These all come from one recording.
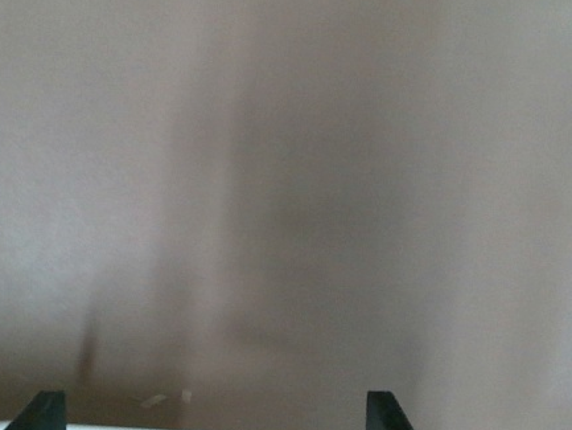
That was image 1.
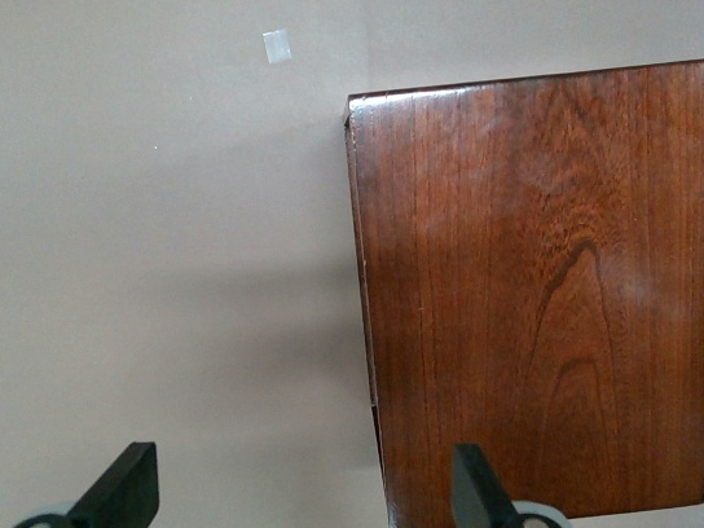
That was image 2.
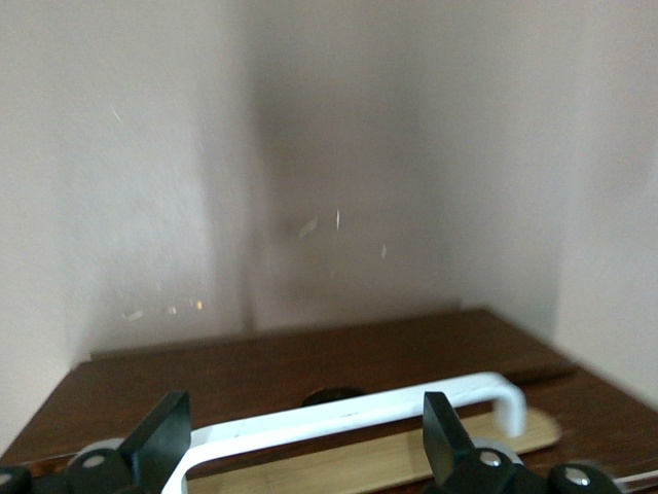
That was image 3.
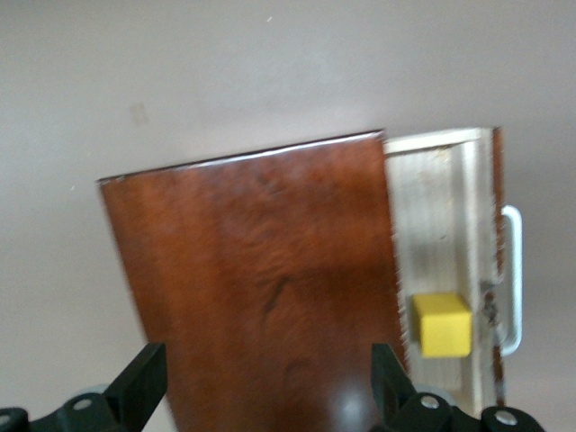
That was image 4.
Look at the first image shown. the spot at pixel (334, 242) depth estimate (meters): 0.415
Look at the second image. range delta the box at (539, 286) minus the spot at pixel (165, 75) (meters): -0.149
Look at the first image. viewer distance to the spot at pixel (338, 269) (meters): 0.416
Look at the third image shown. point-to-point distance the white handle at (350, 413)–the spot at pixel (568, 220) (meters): 0.304
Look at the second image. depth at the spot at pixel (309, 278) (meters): 0.566
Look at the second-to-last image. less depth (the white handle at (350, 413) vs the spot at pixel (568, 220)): white handle at (350, 413)
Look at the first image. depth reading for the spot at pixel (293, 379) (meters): 0.406
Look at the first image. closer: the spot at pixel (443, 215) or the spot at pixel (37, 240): spot at pixel (37, 240)
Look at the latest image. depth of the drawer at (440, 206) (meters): 0.373
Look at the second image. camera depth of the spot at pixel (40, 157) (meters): 0.522
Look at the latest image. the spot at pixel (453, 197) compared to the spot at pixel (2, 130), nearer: spot at pixel (453, 197)
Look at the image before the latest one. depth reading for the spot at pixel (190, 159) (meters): 0.279
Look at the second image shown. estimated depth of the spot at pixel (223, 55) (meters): 0.509
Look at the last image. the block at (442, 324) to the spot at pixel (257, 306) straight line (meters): 0.187
